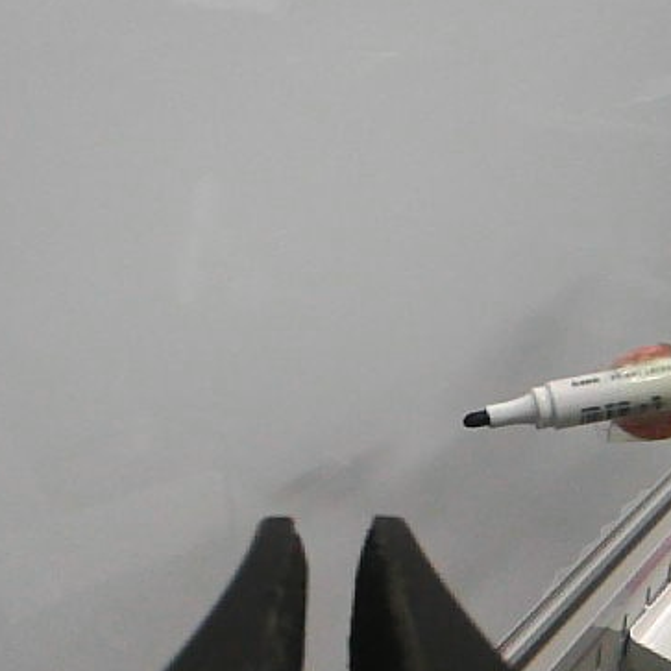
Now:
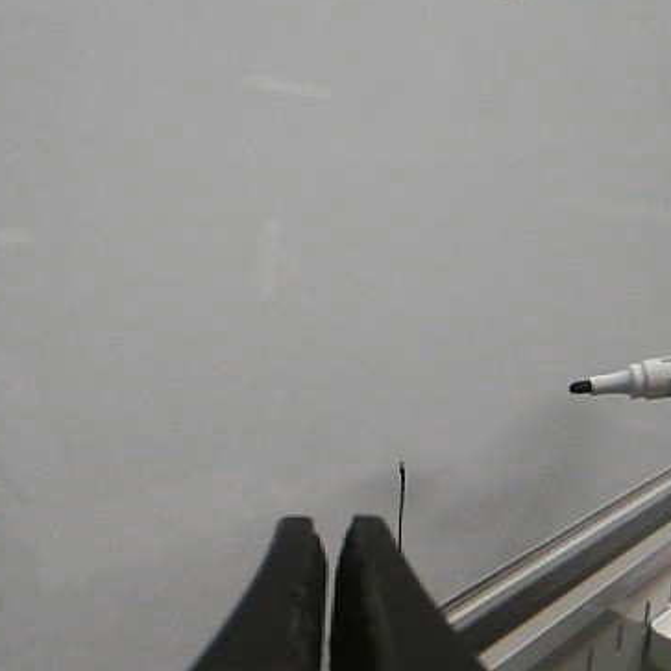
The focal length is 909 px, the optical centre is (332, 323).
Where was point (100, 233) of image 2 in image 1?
[30, 516]
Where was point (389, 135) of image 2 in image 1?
[351, 288]
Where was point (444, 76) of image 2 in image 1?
[409, 203]
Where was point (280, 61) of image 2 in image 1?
[222, 257]
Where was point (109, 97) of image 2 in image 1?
[24, 369]
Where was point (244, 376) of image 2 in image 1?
[208, 590]
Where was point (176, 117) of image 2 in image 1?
[106, 361]
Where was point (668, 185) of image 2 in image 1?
[648, 223]
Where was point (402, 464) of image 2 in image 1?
hidden
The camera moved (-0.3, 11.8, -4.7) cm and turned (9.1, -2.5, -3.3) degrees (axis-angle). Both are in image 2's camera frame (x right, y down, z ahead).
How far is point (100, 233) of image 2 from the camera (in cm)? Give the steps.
In image 1: (30, 516)
Lens distortion: small
Without the rotation = (30, 516) rotated by (-9.1, 2.5, 3.3) degrees = (46, 652)
Shift in y = 652 - 233 = 419 px
Pixels from centre = 652 - 323 = 329 px
Depth = (focal length * move down - pixels from centre * move ahead) / shift = (909 * 11.8 - 329 * (-4.7)) / 419 = (10726.2 - (-1546.3)) / 419 = 12272.5 / 419 = 29.3 cm
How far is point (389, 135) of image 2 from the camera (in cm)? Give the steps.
In image 1: (351, 288)
Lens distortion: small
Without the rotation = (351, 288) rotated by (-9.1, 2.5, 3.3) degrees = (389, 435)
Shift in y = 435 - 135 = 300 px
Pixels from centre = 435 - 323 = 112 px
Depth = (focal length * move down - pixels from centre * move ahead) / shift = (909 * 11.8 - 112 * (-4.7)) / 300 = (10726.2 - (-526.4)) / 300 = 11252.6 / 300 = 37.5 cm
